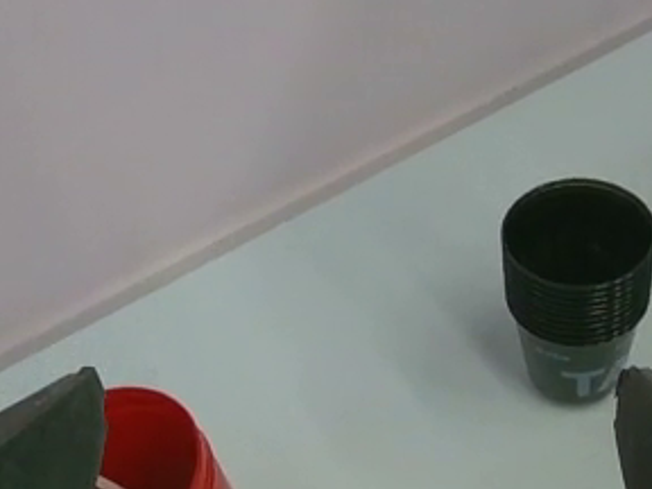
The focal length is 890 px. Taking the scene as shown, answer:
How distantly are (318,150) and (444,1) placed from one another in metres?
0.167

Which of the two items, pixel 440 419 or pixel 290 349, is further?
pixel 290 349

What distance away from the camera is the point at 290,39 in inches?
27.87

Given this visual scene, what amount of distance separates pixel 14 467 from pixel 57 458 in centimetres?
1.5

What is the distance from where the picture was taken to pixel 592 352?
1.730ft

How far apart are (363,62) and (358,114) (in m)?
0.050

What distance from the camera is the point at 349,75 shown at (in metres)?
0.756

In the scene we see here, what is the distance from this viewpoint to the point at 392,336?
673 millimetres

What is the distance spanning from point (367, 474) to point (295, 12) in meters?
0.355

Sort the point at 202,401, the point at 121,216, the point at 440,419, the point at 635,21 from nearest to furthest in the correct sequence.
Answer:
the point at 440,419 → the point at 202,401 → the point at 121,216 → the point at 635,21

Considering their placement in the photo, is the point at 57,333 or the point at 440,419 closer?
the point at 440,419

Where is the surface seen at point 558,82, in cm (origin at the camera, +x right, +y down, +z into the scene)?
(22.1, -15.4, 84.1)

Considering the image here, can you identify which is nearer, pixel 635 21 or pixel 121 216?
pixel 121 216

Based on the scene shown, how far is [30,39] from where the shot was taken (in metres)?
0.611

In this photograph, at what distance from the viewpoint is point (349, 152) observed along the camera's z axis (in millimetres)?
806

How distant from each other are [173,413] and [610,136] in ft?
1.576

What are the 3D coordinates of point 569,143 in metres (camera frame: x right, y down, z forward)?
(0.216, -0.089, 0.779)

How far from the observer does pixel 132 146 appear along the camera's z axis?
69.6cm

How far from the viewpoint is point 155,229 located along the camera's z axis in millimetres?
752

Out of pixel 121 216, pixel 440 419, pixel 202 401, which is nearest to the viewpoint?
pixel 440 419

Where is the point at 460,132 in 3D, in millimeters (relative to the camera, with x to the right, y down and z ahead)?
(125, -103, 819)

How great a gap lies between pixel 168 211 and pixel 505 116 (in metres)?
0.320

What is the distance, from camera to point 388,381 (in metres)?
0.645
